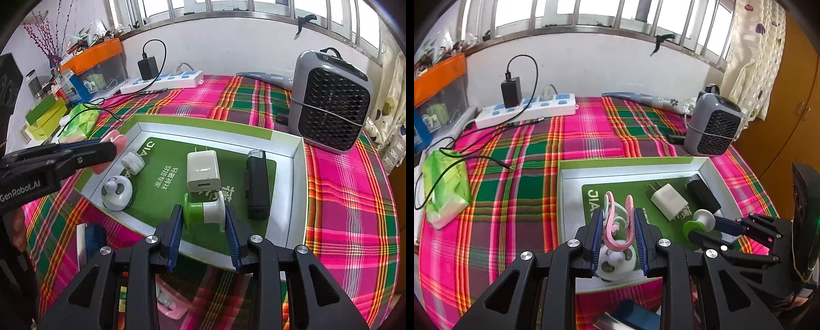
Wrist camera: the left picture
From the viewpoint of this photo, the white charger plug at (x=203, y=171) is 152 mm away.
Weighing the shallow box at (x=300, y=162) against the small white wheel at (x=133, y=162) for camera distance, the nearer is the shallow box.
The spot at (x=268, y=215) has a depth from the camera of 135 mm.
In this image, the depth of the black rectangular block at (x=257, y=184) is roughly 130 mm.
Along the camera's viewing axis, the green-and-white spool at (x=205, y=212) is 111 mm out.
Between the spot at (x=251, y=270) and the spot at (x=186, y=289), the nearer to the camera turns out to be the spot at (x=251, y=270).
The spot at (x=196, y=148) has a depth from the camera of 201 mm.
